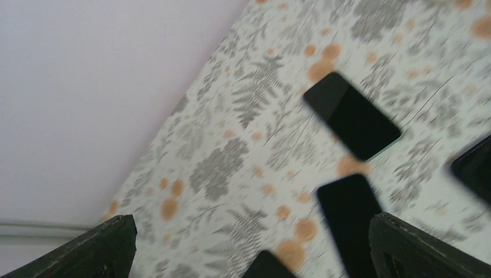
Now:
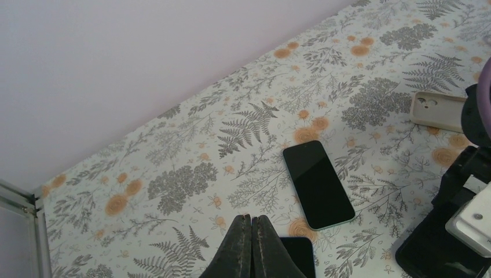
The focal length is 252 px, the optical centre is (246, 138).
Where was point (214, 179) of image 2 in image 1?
[247, 151]
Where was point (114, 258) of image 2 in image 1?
[188, 255]
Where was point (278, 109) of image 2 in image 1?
[281, 56]
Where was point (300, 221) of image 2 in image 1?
[347, 159]
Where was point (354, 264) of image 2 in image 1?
[419, 181]
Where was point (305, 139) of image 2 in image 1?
[321, 75]
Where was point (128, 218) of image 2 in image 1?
[184, 217]
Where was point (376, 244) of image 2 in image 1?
[436, 151]
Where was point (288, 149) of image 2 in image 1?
[308, 92]
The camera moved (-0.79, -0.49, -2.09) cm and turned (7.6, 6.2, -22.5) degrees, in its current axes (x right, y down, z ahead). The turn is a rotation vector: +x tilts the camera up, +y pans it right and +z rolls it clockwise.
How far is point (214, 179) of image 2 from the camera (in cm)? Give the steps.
Same point in image 1: (247, 151)
Lens distortion: small
Without the rotation = (247, 151) rotated by (-7.6, -6.2, 22.5) degrees = (208, 178)
Parallax in x = 208 - 214 = -6 px, too small to triangulate
Depth by eye ≈ 44.3 cm
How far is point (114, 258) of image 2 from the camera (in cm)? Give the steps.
Same point in image 1: (188, 255)
Lens distortion: small
Without the rotation = (188, 255) rotated by (-7.6, -6.2, 22.5) degrees = (101, 262)
Parallax in x = 101 - 114 = -13 px
Pixels from centre = 101 - 246 = -145 px
Depth = (focal length * move right - pixels from centre * move ahead) / parallax = (252 * (-0.79) - (-145) * (-2.09)) / (-13) = (-199.08 - 303.05) / (-13) = -502.13 / (-13) = 38.6 cm
